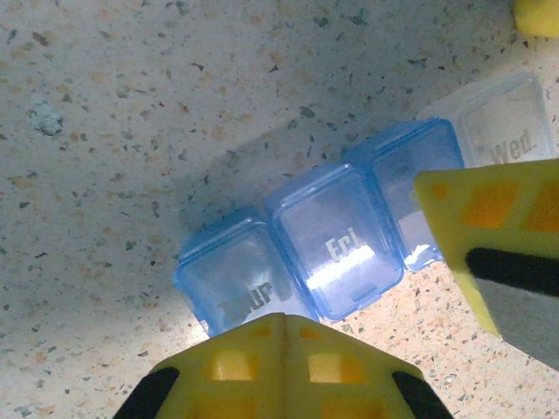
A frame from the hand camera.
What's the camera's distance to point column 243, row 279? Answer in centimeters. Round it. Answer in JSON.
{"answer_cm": 9}
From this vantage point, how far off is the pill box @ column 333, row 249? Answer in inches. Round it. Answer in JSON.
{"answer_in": 4}
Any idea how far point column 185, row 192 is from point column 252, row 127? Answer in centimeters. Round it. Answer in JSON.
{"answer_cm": 3}
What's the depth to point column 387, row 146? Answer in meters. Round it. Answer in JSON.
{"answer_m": 0.10}
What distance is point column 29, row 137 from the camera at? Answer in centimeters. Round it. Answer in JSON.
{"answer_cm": 9}
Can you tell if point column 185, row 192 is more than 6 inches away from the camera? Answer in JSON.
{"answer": false}
